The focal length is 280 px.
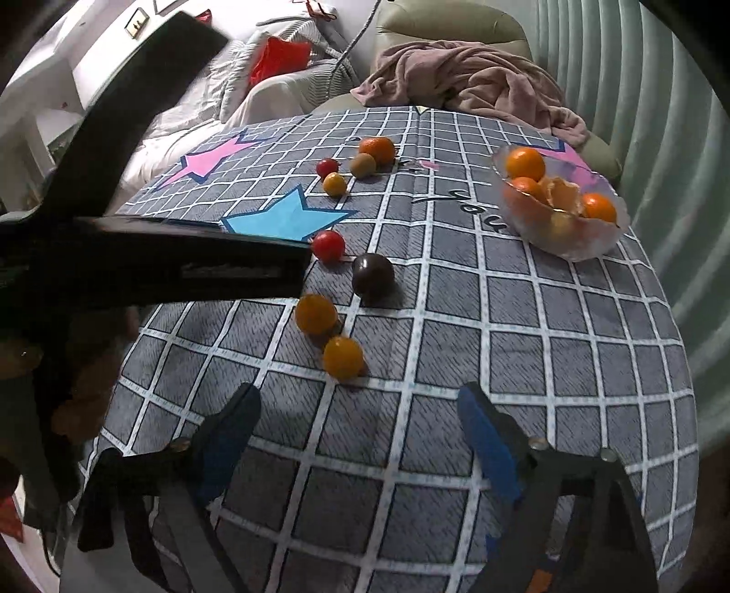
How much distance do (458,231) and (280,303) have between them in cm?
13.7

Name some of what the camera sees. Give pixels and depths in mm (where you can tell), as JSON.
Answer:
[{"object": "yellow-orange fruit", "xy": [343, 356], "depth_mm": 129}, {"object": "clear bowl", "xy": [574, 247]}]

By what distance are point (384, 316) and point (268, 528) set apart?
0.418ft

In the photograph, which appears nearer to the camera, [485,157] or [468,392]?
[468,392]

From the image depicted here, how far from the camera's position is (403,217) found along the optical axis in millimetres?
210

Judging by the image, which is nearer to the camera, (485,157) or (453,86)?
(485,157)

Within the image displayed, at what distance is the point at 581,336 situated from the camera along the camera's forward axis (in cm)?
13.3

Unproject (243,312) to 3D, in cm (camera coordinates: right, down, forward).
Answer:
(-7.4, 0.0, 17.1)

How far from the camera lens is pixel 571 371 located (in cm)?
12.2

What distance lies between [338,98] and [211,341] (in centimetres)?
90.0

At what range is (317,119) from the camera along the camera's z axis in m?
0.43

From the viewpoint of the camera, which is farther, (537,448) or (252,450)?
(252,450)

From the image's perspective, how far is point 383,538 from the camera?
0.09m

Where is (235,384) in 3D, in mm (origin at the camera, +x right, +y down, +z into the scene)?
(-68, 40, 142)

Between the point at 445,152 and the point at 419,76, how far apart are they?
0.57 metres

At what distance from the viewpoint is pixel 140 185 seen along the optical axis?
3.474 feet

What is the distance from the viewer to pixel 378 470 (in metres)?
0.11

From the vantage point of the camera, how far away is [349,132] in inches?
13.99
